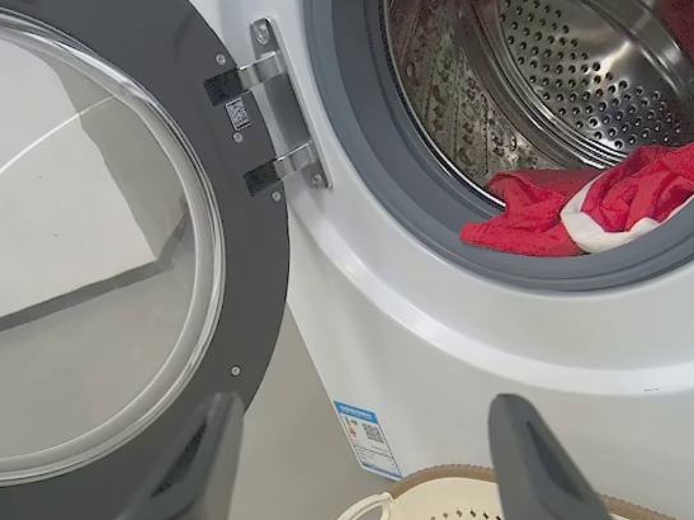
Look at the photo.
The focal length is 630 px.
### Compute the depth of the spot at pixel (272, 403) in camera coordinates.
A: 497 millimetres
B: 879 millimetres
B: 879 millimetres

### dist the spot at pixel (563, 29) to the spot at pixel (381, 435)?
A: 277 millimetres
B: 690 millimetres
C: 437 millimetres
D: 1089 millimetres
C: 437 millimetres

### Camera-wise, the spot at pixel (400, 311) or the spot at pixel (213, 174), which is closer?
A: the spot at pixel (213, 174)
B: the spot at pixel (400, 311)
A: the spot at pixel (213, 174)

